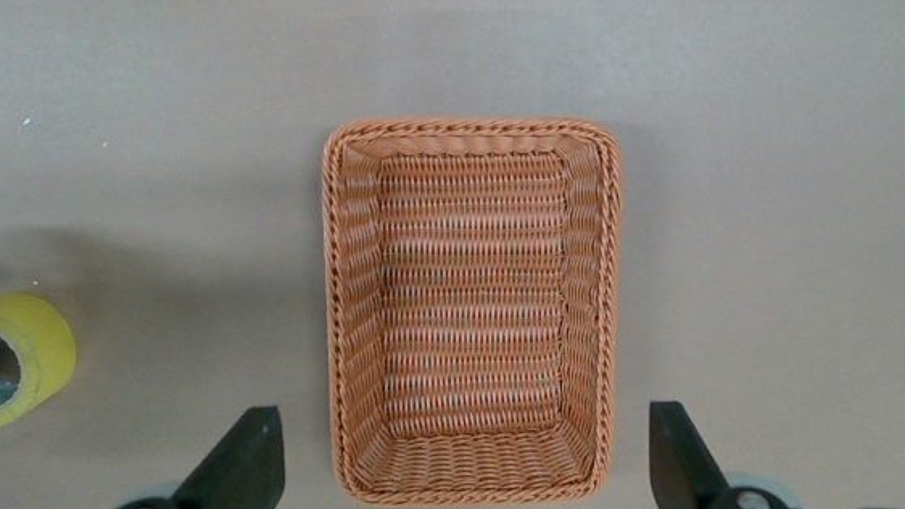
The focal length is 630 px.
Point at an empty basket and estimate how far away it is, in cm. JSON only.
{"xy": [472, 311], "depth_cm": 58.1}
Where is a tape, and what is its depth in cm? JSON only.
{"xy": [23, 355], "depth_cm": 53.2}
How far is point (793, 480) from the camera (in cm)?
62.0
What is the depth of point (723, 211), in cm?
58.3
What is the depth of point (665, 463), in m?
0.133
